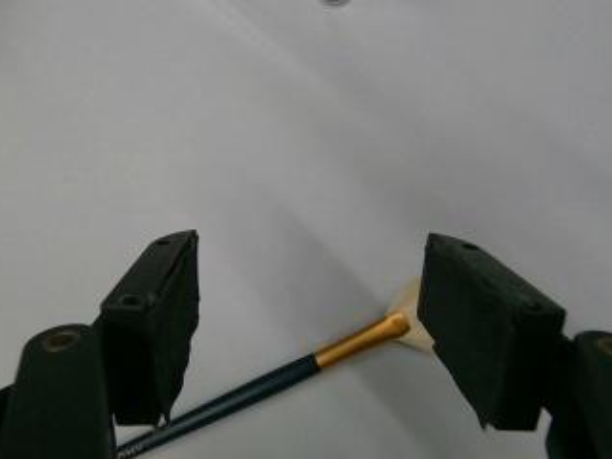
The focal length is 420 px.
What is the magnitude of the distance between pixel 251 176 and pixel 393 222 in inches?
2.49

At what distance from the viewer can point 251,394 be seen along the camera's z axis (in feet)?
0.500

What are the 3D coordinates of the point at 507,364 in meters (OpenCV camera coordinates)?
(0.033, 0.022, 0.072)

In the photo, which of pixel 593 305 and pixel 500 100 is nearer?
pixel 593 305

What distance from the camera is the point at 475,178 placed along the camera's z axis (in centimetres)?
17.1

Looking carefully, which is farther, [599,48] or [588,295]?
[599,48]

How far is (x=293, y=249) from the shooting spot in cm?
17.0

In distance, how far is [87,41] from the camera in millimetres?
220

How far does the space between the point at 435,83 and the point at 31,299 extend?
0.668ft

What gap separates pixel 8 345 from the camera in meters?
0.171

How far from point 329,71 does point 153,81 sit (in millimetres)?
89

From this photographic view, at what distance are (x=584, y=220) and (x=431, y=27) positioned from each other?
0.348 ft

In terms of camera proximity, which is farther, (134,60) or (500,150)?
(134,60)

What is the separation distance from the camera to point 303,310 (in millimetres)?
162

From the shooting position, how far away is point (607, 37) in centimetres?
18.6

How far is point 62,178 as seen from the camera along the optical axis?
0.194 meters

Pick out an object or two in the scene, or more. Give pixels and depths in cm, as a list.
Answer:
- paintbrush (285,373): 15.3 cm

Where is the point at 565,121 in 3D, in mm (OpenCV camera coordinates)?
(103, -43, 175)
